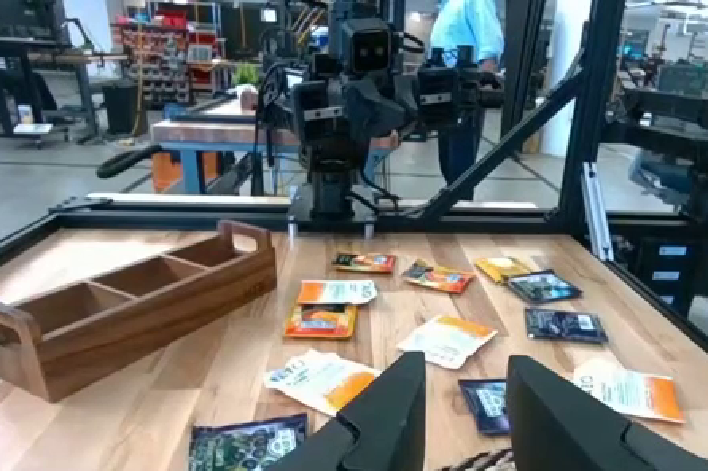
approach-axis distance from the fingertips to the wooden tray at <62, 336> = 23 cm
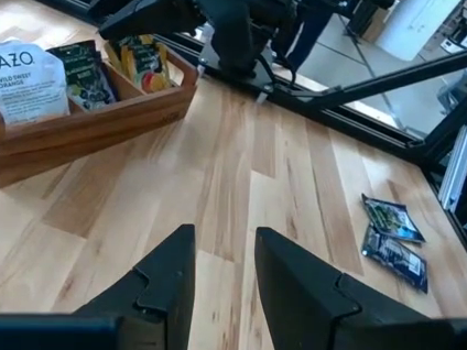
approach-axis distance from the fingertips to the wooden tray at <14, 151> = 17 cm
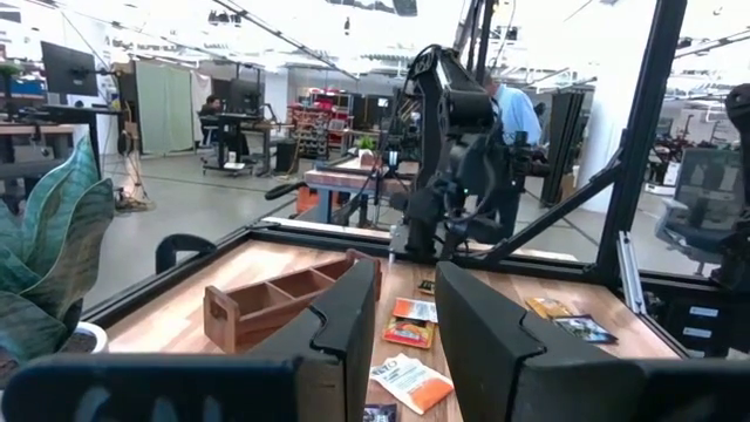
approach-axis distance from the fingertips to the wooden tray at <236, 315> = 26 cm
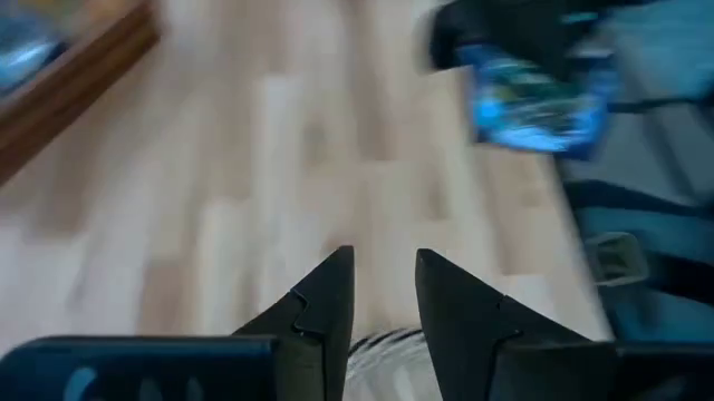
approach-axis distance from the fingertips to the brown wooden tray at <46, 105> = 20 cm
